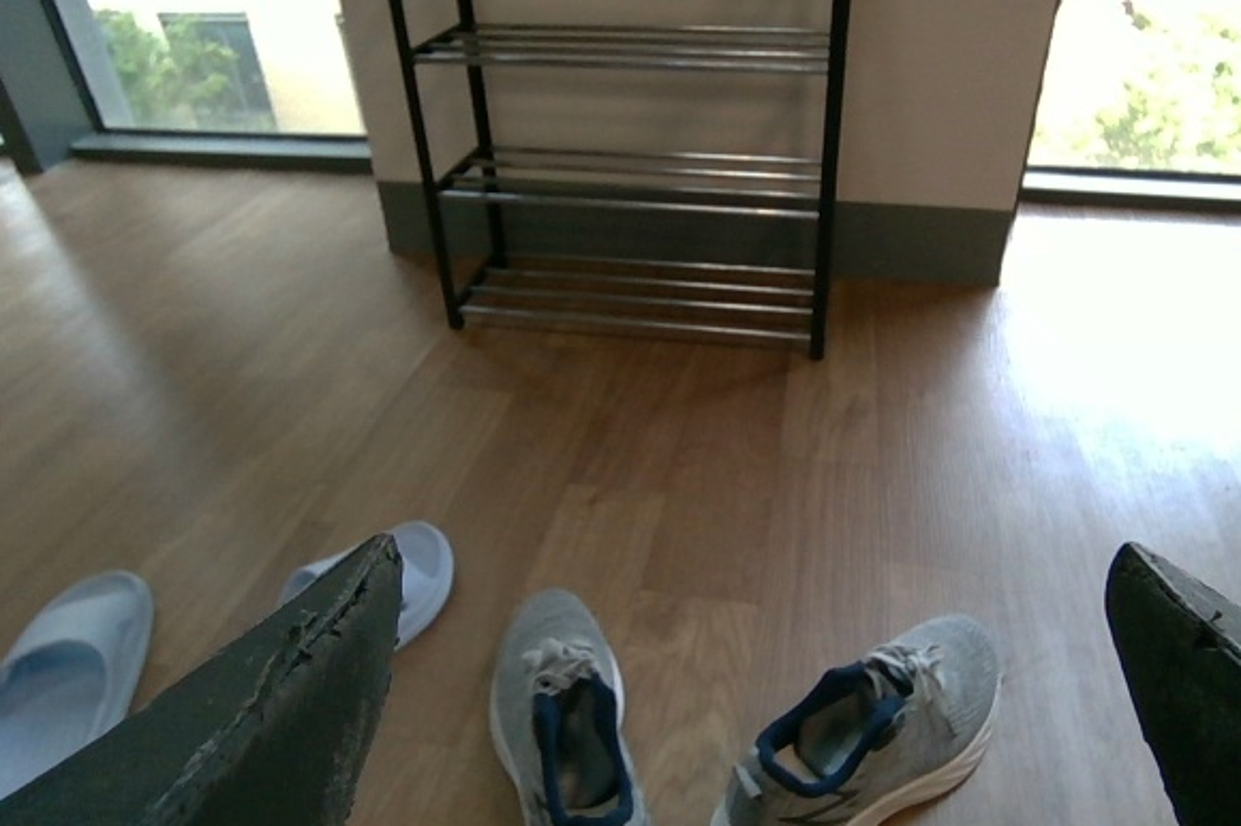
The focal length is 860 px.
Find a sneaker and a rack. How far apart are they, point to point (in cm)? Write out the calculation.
Sneaker: pixel (891, 728), depth ≈ 53.9 cm
Rack: pixel (696, 298), depth ≈ 124.1 cm
Gap across the image ≈ 35.4 cm
Depth gap = 124.1 − 53.9 = 70.2 cm
Distance = √(gap across the image² + depth gap²) = √(35.4² + 70.2²) = 78.6 cm
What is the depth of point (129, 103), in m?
1.831
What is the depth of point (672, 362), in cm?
108.2
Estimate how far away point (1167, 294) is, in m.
1.243
